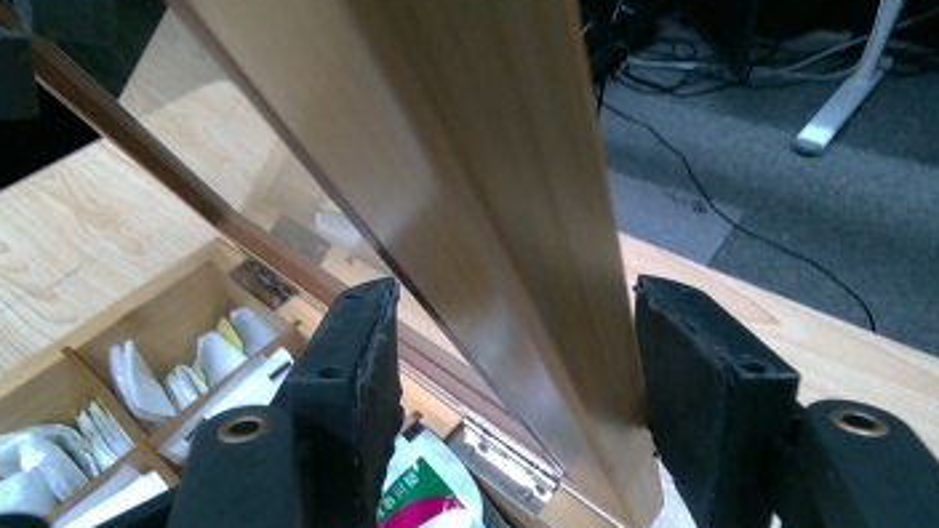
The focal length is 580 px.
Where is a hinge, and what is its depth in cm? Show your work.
Pixel: (494, 460)
Edge pixels: (455, 435), (547, 498)
Apparent size = sqrt((547 - 455)**2 + (498 - 435)**2) = 112 px
Physical size ~ 3.6 cm
Depth = focal length * physical size / apparent size = 580 * 3.6 / 112 = 18.6 cm
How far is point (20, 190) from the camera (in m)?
0.47
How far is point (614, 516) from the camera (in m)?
0.16
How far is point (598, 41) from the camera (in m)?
1.68
